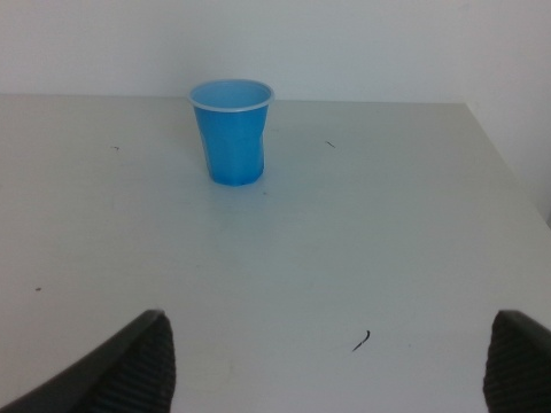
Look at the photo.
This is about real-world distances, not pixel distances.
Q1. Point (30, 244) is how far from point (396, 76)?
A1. 429 millimeters

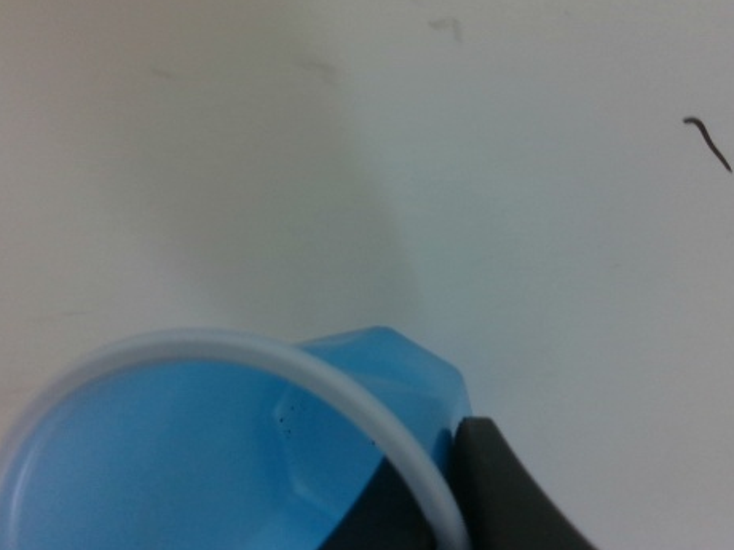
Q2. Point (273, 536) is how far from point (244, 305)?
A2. 59 millimeters

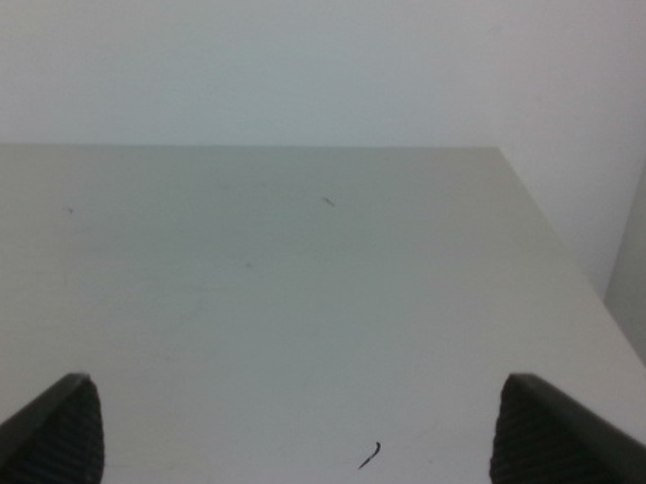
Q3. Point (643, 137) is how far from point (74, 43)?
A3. 540 millimeters

